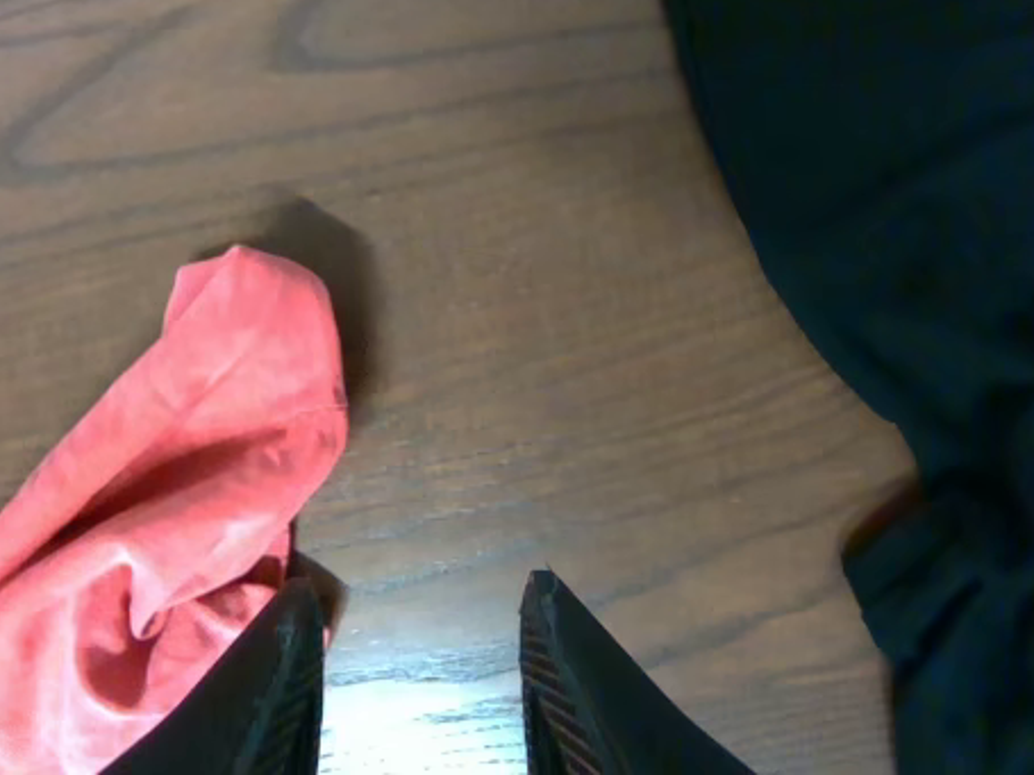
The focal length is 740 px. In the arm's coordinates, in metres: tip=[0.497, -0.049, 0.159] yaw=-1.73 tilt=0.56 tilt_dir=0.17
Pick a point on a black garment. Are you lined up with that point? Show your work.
Black garment: pixel (919, 85)
Going straight down, the gripper lands at: (512, 511)
Gap right in the image ≈ 0.133 m
Gap up in the image ≈ 0.140 m
Image right, in the arm's axes = (cos(yaw), sin(yaw)) = (cos(-1.73), sin(-1.73)) = (-0.159, -0.987)
Image up, in the arm's axes = (-sin(yaw), cos(yaw)) = (0.987, -0.159)
Move = gap right × image right + gap up × image up = 0.133 × (-0.159, -0.987) + 0.140 × (0.987, -0.159) = (0.117, -0.154) m
New position = tip + move = (0.497, -0.049) + (0.117, -0.154) = (0.614, -0.203) m
Distance to move = √(0.117² + (-0.154)²) = 0.193 m
Lined up (within 0.02 m)? 0.193 ≥ 0.02, so no
